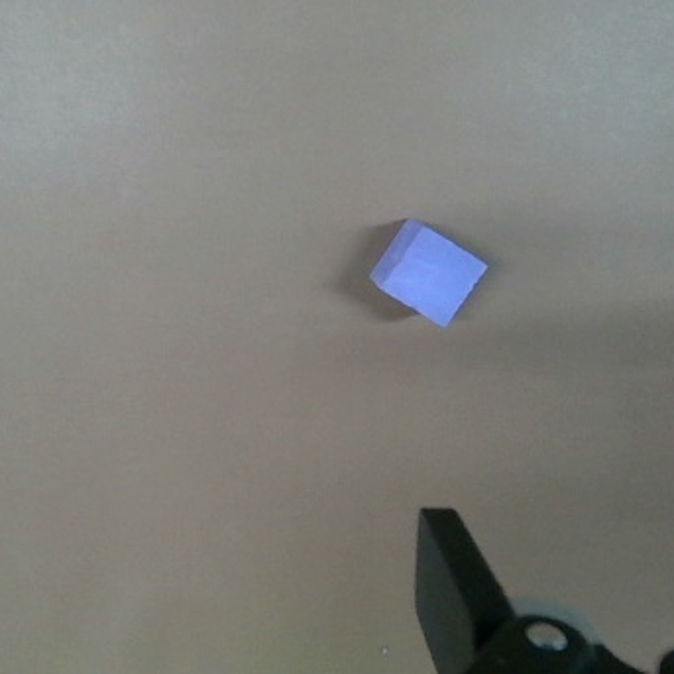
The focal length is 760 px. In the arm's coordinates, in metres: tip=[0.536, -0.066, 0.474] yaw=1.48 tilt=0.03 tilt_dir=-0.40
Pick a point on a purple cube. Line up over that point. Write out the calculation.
Purple cube: at (425, 272)
Spot straight below the gripper: (235, 266)
Offset right in the picture ≈ 0.146 m
Offset up in the picture ≈ 0.001 m
Picture right, in the arm's axes = (cos(yaw), sin(yaw)) = (cos(1.48), sin(1.48)) = (0.091, 0.996)
Picture up, in the arm's axes = (-sin(yaw), cos(yaw)) = (-0.996, 0.091)
Move = offset right · picture right + offset up · picture up = 0.146 · (0.091, 0.996) + 0.001 · (-0.996, 0.091) = (0.012, 0.146) m
Target = tip + move = (0.536, -0.066) + (0.012, 0.146) = (0.548, 0.080) m
Length of the move = √(0.012² + 0.146²) = 0.146 m
Lined up before the move (within 0.02 m)? 0.146 ≥ 0.02, so no
